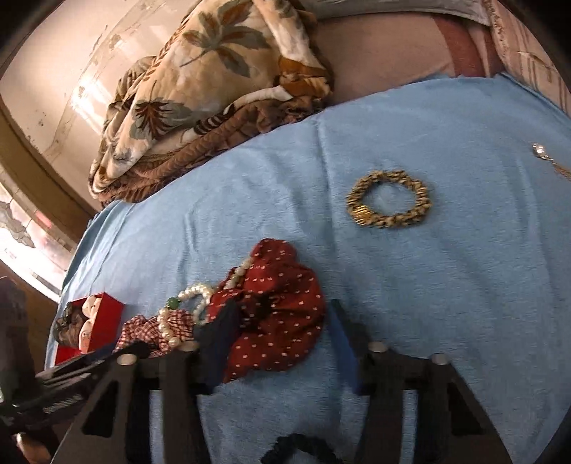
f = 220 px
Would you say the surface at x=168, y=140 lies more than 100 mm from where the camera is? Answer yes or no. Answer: Yes
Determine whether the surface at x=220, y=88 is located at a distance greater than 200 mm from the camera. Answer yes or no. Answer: Yes
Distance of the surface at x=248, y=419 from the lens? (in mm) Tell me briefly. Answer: The camera is 103 mm from the surface at x=248, y=419.
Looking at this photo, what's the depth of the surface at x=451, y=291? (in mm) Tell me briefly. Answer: Roughly 93 mm from the viewpoint.
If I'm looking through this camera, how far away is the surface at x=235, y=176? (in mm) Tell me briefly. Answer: Estimated at 271 mm.
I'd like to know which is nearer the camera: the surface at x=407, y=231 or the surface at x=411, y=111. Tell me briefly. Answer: It's the surface at x=407, y=231.
